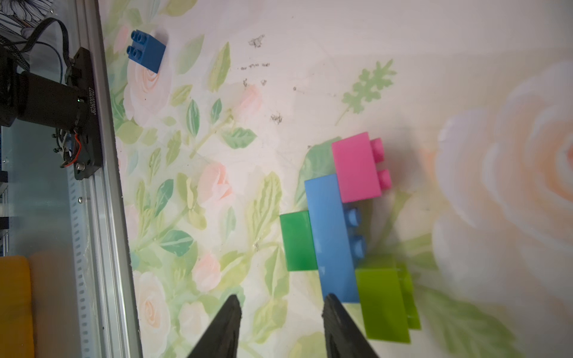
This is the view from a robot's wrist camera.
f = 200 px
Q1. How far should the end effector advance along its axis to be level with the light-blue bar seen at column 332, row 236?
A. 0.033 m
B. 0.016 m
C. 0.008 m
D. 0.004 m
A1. A.

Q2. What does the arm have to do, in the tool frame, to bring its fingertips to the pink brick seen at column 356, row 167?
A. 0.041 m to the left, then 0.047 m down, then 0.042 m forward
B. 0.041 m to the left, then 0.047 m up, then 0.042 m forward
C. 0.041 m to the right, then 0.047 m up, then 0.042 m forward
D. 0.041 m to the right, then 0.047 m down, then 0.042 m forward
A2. C.

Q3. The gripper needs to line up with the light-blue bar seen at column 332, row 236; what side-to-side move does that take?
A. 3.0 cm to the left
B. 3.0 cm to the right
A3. B.

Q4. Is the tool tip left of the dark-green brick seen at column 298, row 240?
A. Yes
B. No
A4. A.

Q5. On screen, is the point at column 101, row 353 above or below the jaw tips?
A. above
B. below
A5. B.

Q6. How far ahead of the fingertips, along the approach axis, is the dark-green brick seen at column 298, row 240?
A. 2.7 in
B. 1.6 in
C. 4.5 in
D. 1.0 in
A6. B.

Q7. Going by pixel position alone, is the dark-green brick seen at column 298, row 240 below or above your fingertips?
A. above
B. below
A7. A.

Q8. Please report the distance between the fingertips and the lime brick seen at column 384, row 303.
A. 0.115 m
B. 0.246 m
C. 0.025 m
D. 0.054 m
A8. D.

